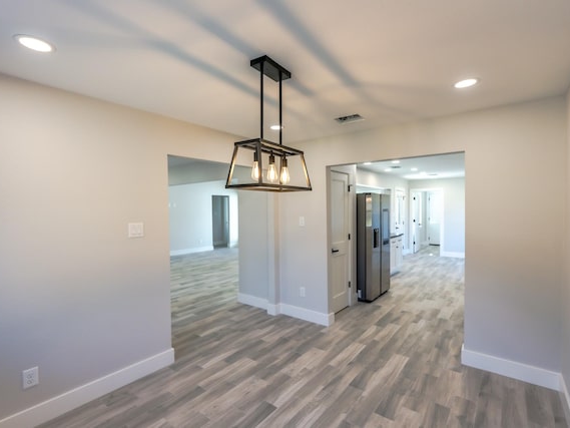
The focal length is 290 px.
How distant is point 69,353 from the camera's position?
2286mm

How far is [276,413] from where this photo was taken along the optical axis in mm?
2185

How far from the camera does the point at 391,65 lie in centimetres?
187

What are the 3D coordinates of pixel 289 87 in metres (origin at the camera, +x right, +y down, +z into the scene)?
(0.03, -0.98, 2.22)

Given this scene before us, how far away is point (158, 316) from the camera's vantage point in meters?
2.86

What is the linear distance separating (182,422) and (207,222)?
8.79 meters

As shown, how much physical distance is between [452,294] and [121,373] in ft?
16.8

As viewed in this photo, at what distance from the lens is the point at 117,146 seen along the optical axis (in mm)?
2564

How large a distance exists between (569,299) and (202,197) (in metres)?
9.88

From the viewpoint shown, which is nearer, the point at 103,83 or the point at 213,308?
the point at 103,83

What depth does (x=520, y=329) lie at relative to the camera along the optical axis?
2515mm

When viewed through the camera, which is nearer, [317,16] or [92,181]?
[317,16]

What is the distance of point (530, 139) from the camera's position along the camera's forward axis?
2.45 meters

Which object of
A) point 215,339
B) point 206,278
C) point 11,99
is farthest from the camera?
point 206,278

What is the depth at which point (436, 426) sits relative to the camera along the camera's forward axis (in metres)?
2.01

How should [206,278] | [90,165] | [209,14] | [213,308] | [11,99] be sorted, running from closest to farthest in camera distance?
[209,14] < [11,99] < [90,165] < [213,308] < [206,278]

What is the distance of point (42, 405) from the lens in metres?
2.14

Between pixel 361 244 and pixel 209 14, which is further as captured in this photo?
pixel 361 244

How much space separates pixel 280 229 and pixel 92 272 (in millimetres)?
2367

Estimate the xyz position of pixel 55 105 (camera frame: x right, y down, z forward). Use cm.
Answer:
(-175, -83, 222)

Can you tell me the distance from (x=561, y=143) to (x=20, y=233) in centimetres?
424

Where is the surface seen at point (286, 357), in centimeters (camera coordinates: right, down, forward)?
(1, 151, 301)

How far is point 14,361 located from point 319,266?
117 inches
